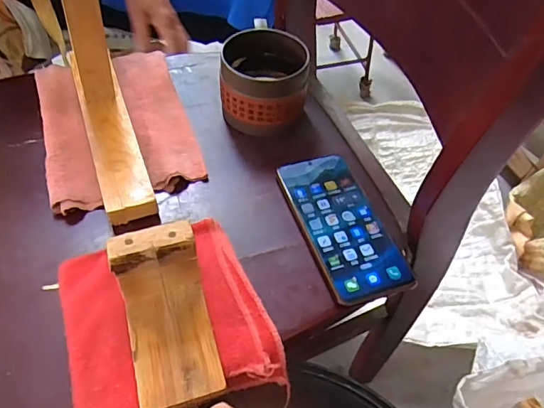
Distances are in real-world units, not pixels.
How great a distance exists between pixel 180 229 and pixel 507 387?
32.2 centimetres

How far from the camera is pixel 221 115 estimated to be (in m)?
0.540

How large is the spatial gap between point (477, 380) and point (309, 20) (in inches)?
17.48

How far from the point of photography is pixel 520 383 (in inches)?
16.07

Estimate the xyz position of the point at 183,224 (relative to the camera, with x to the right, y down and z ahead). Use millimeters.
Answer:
(-65, 15, 336)

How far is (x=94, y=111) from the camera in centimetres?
50.1

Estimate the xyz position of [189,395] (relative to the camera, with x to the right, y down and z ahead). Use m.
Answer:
(-0.058, 0.135, 0.324)

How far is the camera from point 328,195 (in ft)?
1.502

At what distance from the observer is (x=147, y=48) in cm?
71.8

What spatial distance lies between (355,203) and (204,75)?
266mm

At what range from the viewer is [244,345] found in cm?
36.3

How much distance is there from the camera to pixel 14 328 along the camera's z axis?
367 mm

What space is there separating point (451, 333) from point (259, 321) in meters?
0.496

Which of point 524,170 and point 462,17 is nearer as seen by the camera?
point 462,17

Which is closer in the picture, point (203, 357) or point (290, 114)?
point (203, 357)

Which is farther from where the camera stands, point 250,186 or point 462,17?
point 250,186

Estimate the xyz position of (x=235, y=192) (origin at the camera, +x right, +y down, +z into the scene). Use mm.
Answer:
(-38, -11, 469)

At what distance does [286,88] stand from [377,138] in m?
0.623

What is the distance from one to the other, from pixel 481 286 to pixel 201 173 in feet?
2.104

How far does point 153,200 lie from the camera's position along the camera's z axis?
1.415ft

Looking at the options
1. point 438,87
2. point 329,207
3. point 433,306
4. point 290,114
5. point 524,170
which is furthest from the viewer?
point 524,170

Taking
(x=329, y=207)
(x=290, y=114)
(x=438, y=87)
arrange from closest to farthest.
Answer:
1. (x=438, y=87)
2. (x=329, y=207)
3. (x=290, y=114)

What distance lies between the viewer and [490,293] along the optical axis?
85.8cm
